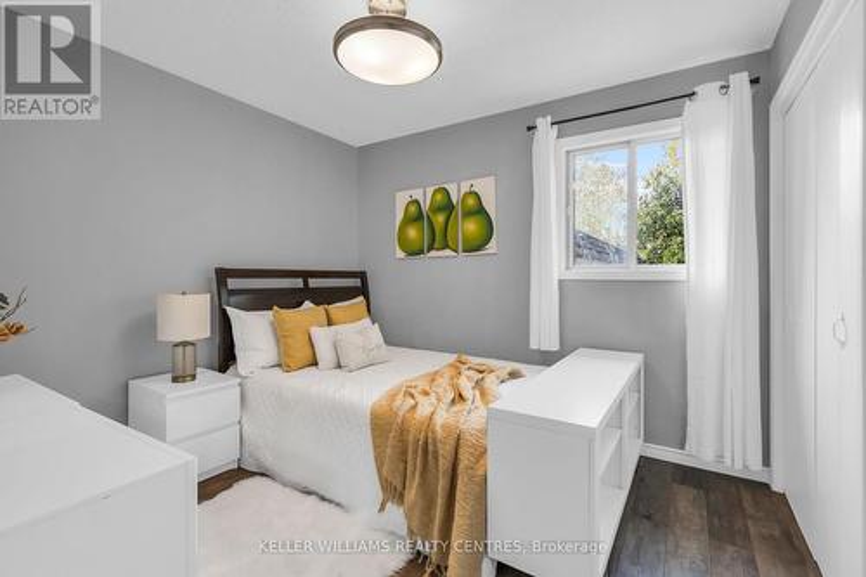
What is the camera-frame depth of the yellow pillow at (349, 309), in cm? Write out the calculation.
Edge pixels: (327, 317), (368, 306)
Real span parallel to the image plane ≈ 33.7 cm
Apparent span = √((368 - 327)² + (317 - 306)²) = 42 px
Focal length ≈ 400 px
Depth = focal length × real span / apparent span = 400 × 33.7 / 42 = 321.0 cm
